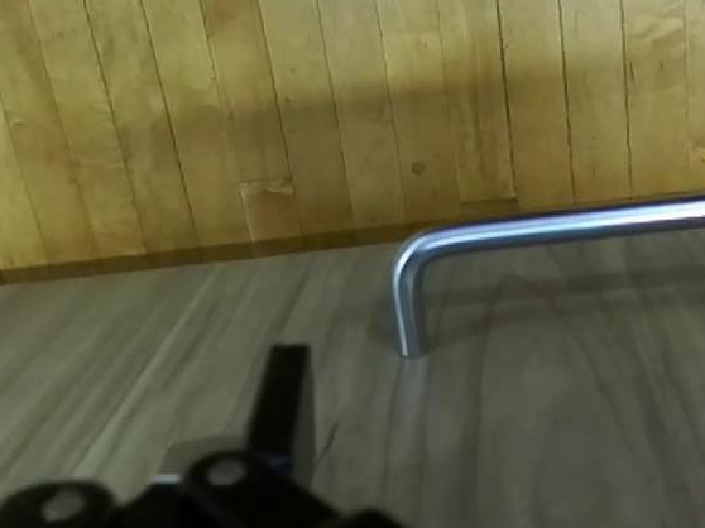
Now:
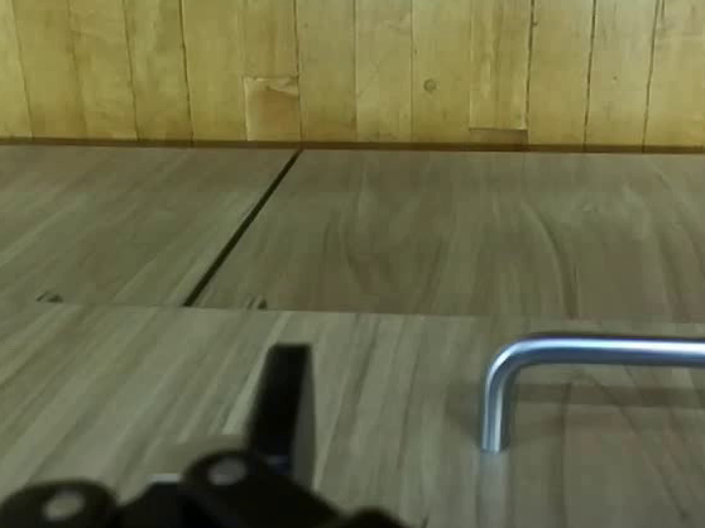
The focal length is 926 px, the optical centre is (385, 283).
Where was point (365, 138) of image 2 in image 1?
[362, 224]
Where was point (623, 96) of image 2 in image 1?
[605, 154]
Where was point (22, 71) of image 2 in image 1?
[30, 206]
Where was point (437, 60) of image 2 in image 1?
[421, 144]
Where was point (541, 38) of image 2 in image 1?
[517, 111]
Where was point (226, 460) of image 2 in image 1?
on the gripper
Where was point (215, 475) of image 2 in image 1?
on the gripper
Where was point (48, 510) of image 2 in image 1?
on the gripper
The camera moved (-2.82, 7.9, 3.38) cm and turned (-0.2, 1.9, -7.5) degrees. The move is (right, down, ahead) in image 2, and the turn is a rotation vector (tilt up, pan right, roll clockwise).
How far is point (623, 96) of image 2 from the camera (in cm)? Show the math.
Match in image 1: (605, 154)
Lens distortion: small
Without the rotation = (605, 154) rotated by (0.2, -1.9, 7.5) degrees = (588, 179)
Disparity in y = 179 - 96 = 83 px
Pixels from centre = 179 - 283 = -104 px
Depth = (focal length * move down - pixels from centre * move ahead) / disparity = (926 * 7.9 - (-104) * 3.38) / 83 = (7315.4 - (-351.52)) / 83 = 7666.92 / 83 = 92.4 cm
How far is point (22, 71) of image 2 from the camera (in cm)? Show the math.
Match in image 1: (30, 206)
Lens distortion: small
Without the rotation = (30, 206) rotated by (0.2, -1.9, 7.5) degrees = (8, 153)
Disparity in y = 153 - 71 = 82 px
Pixels from centre = 153 - 283 = -130 px
Depth = (focal length * move down - pixels from centre * move ahead) / disparity = (926 * 7.9 - (-130) * 3.38) / 82 = (7315.4 - (-439.4)) / 82 = 7754.8 / 82 = 94.6 cm
